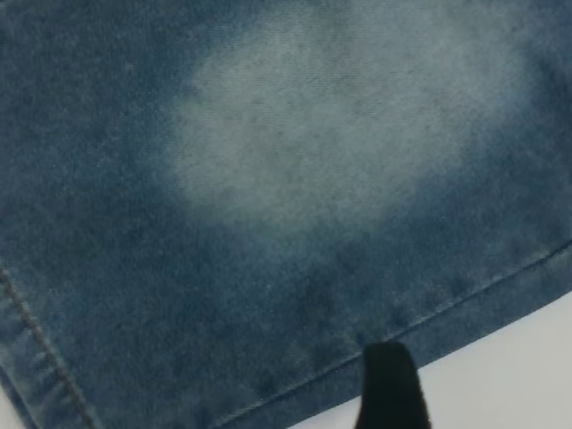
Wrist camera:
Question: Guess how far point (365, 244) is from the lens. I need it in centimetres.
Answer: Approx. 26.3 centimetres

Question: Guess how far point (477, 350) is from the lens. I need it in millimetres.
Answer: Approx. 282 millimetres

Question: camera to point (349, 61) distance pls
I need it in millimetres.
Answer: Approx. 260 millimetres

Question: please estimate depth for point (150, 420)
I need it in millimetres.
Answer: Approx. 251 millimetres

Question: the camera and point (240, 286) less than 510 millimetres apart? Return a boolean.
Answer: True

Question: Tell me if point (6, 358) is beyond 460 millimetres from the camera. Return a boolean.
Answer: False

